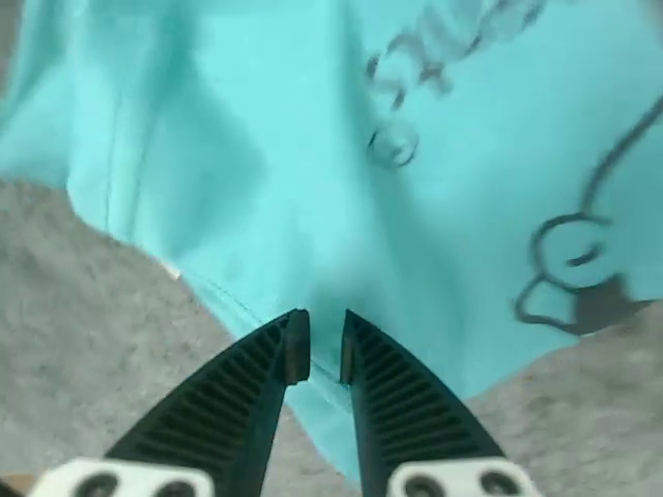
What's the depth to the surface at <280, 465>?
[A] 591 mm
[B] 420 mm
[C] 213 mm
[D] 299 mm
[C]
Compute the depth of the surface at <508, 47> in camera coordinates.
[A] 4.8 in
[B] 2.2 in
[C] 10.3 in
[A]
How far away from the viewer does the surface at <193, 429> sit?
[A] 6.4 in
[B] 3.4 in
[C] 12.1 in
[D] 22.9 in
[B]
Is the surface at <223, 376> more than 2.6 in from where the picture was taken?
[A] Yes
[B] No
[A]
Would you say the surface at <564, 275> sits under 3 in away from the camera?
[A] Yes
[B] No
[B]
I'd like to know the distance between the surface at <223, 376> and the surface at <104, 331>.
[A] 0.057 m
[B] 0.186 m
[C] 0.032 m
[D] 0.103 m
[D]
